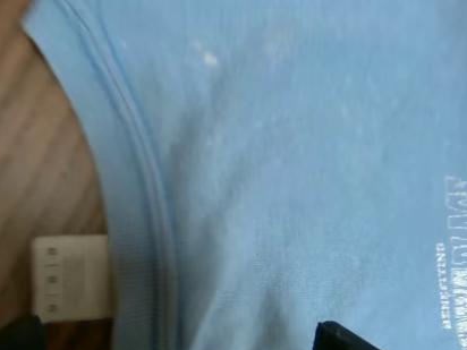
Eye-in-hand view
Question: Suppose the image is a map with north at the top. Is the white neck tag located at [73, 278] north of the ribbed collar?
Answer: No.

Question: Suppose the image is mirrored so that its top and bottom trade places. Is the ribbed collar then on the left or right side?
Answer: Left.

